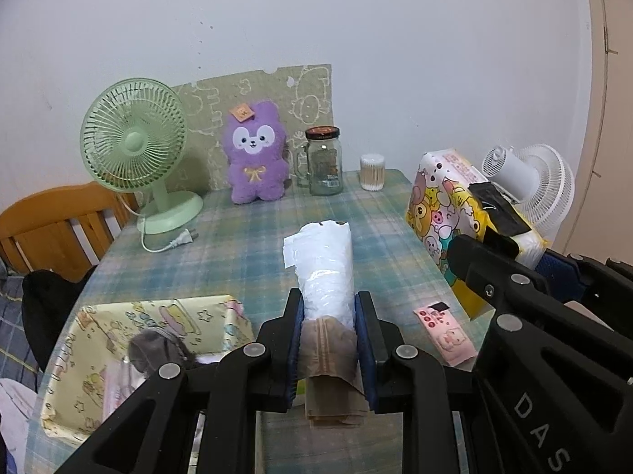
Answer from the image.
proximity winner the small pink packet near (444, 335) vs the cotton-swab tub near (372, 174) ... the small pink packet
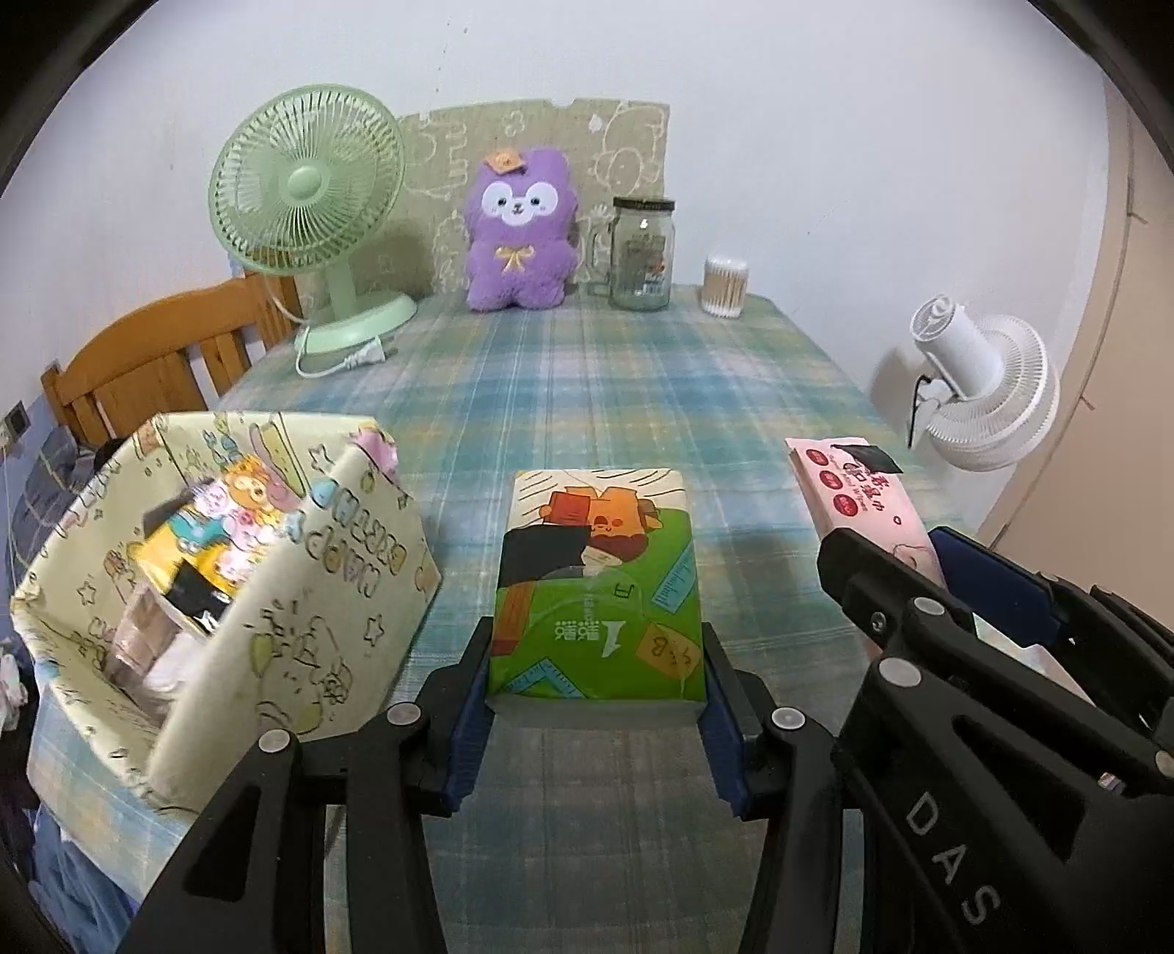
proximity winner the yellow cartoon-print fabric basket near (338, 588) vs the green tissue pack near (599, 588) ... the green tissue pack
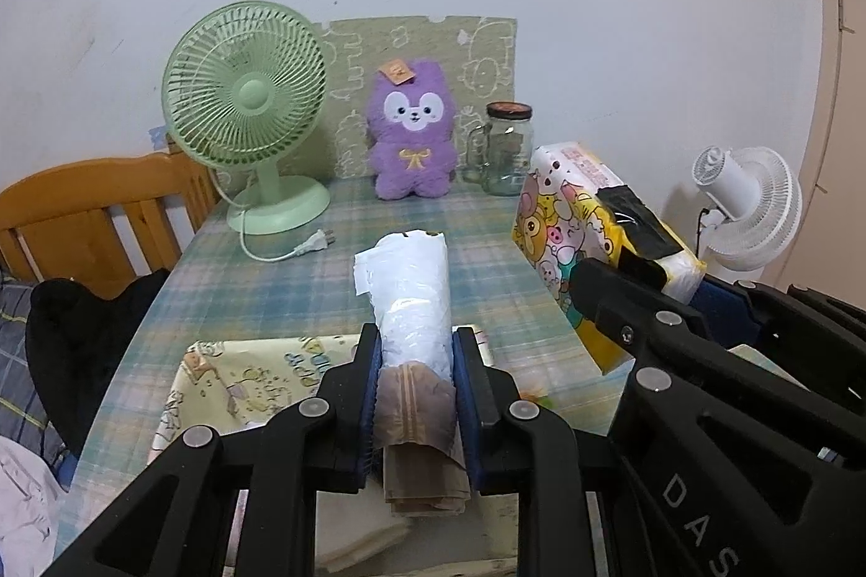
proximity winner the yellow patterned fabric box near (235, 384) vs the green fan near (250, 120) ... the yellow patterned fabric box
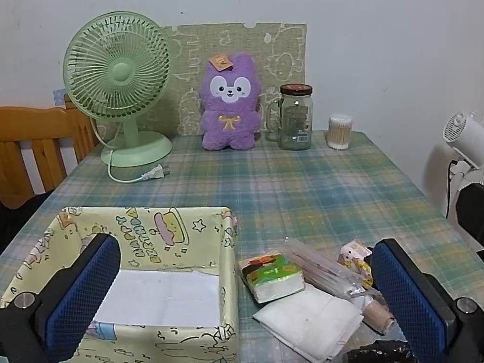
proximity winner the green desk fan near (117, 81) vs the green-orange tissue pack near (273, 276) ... the green-orange tissue pack
